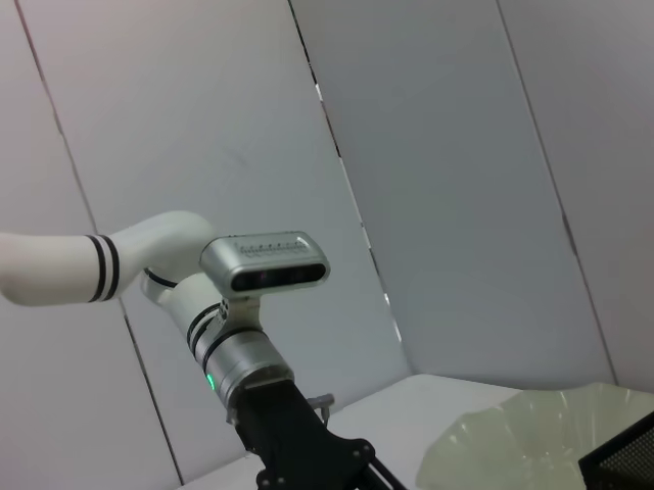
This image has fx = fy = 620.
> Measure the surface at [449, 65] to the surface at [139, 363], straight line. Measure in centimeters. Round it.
My estimate is 58 cm.
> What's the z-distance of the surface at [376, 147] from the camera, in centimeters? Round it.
I'd estimate 92 cm.
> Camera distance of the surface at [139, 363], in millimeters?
Estimated at 891 mm.
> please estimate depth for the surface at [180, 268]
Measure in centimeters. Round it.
It's roughly 55 cm from the lens.
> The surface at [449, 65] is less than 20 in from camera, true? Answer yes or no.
no
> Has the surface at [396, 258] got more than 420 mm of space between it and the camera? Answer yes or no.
yes
